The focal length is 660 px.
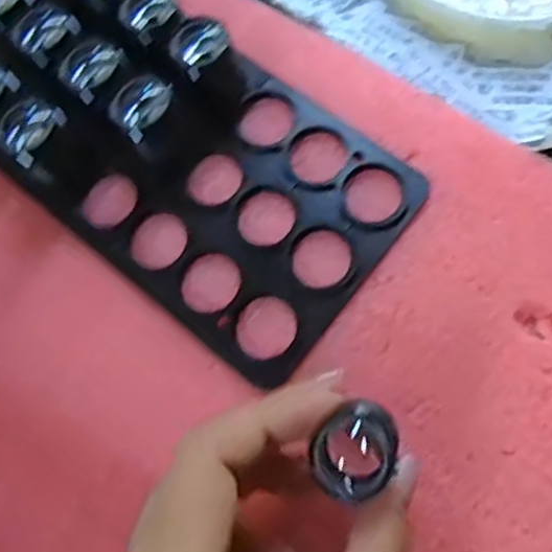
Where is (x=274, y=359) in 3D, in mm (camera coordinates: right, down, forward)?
(0, 28, 238)

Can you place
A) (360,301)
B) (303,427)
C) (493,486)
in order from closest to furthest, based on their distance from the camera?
(303,427), (493,486), (360,301)

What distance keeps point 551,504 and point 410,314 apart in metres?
0.076

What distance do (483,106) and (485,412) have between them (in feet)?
0.409

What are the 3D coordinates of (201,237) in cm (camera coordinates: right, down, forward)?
(-2.8, -1.6, 25.5)

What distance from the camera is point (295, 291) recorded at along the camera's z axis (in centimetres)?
24.4

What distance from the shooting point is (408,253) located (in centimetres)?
24.5

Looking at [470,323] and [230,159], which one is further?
[230,159]

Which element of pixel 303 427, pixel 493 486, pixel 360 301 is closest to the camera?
pixel 303 427

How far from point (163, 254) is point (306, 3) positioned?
0.133m

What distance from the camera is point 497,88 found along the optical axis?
265 millimetres

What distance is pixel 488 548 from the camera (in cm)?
21.5

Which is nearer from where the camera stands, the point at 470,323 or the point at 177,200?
the point at 470,323

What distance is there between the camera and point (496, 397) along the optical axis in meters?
0.226

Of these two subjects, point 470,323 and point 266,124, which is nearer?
point 470,323

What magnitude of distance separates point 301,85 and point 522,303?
122 mm

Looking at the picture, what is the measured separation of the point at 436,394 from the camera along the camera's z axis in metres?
0.228

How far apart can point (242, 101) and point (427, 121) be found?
0.076 meters

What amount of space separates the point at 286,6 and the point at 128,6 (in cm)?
7.6

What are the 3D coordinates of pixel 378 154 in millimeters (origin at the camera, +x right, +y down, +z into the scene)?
(41, -48, 251)

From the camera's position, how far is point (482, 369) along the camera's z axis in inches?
9.02

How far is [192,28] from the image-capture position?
9.54 inches

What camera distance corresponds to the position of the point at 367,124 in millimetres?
257
